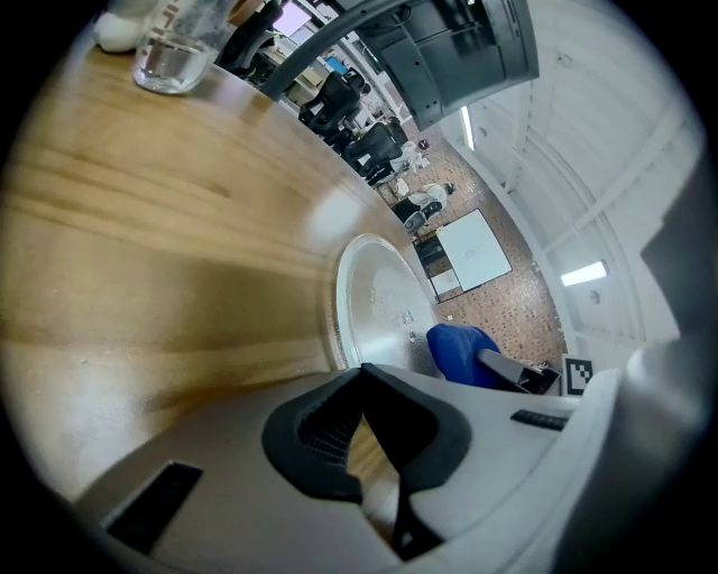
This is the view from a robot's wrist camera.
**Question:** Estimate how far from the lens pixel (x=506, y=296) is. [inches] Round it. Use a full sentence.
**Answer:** Pixel (x=506, y=296) appears at a camera distance of 109 in.

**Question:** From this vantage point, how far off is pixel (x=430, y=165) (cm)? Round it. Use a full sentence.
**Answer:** The depth of pixel (x=430, y=165) is 338 cm.

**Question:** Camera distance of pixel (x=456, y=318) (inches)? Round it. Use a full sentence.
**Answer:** Pixel (x=456, y=318) sits 128 in from the camera.

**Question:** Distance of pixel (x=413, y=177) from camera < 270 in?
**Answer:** yes

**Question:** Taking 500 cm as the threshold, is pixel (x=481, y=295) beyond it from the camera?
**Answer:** no

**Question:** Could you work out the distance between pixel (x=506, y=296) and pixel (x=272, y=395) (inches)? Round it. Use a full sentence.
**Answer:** The Euclidean distance from pixel (x=506, y=296) to pixel (x=272, y=395) measures 158 in.

